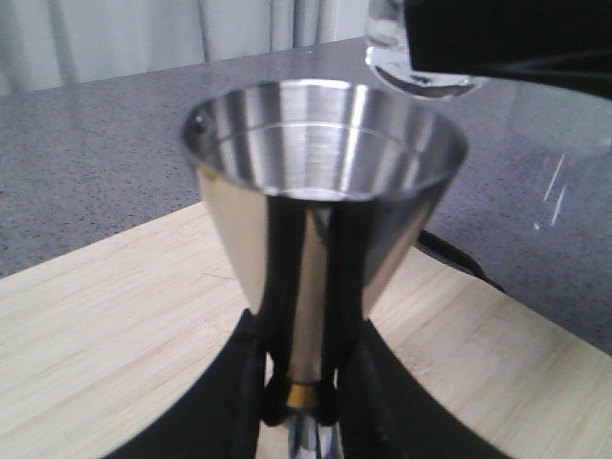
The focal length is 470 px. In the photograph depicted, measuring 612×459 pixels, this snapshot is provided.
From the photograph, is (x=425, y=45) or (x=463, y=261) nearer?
(x=425, y=45)

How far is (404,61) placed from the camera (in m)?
0.137

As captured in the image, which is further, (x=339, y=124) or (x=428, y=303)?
(x=428, y=303)

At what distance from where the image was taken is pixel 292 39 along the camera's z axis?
745 mm

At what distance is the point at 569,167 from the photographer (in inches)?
18.67

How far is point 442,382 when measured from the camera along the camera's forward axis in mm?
231

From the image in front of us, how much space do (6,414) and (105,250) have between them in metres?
0.109

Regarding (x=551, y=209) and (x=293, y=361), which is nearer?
(x=293, y=361)

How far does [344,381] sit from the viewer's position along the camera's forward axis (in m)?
0.084

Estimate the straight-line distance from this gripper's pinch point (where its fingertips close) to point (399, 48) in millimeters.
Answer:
86

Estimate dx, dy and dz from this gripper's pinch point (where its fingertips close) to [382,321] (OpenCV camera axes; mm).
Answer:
(43, 29, 144)

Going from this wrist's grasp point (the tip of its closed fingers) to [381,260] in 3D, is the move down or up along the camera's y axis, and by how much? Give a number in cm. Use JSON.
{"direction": "up", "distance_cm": 2.5}

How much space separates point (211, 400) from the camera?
0.072 metres

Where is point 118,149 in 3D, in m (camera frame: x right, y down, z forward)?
(-0.172, -0.055, 0.433)

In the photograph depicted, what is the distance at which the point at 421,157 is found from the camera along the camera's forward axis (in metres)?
0.091

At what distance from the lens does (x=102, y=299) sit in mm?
258

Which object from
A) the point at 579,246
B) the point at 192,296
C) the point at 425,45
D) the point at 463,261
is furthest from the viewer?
the point at 579,246

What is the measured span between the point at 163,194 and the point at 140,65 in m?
0.300

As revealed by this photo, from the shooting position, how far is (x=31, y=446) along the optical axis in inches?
7.54

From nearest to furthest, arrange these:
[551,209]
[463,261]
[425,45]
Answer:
[425,45], [463,261], [551,209]

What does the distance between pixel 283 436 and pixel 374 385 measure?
1.8 cm

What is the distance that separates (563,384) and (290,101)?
21.8 cm

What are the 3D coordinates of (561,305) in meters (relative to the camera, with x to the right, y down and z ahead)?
(0.166, 0.062, 0.310)

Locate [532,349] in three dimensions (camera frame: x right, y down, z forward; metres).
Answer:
(0.120, 0.074, 0.253)

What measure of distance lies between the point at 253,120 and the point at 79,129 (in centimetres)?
42.0

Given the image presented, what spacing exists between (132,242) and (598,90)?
0.262 m

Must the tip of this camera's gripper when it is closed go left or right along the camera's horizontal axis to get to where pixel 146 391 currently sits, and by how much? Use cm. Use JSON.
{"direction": "left", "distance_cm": 7.2}
